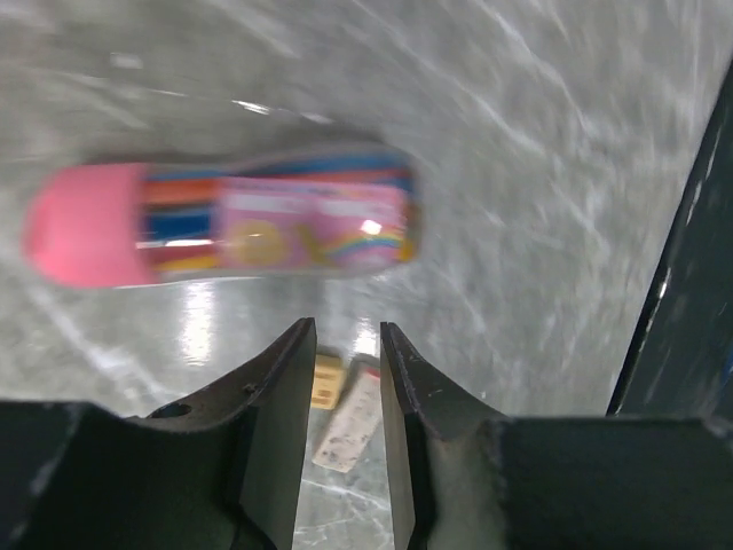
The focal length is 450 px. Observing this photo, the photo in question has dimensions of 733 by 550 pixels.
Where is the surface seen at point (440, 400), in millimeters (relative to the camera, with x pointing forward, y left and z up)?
(83, -14, -23)

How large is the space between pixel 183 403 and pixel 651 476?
7.2 cm

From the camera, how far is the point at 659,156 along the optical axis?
213 millimetres

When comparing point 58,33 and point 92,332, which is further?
point 92,332

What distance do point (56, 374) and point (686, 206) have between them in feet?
1.005

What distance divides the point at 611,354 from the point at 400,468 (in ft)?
0.673

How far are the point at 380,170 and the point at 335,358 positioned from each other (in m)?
0.096

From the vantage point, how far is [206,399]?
0.270ft

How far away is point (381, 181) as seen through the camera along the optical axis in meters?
0.147

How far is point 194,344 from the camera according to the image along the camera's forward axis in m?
0.198

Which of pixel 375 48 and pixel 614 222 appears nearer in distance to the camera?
pixel 375 48

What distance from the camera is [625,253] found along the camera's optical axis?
22.6 cm

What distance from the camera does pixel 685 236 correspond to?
8.99 inches

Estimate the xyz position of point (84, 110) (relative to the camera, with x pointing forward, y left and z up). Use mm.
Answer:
(163, 103, 61)

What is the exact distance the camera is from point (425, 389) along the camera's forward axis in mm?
89

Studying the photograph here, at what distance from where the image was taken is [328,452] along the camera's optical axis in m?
0.216

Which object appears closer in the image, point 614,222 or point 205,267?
point 205,267

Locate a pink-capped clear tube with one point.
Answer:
(230, 224)
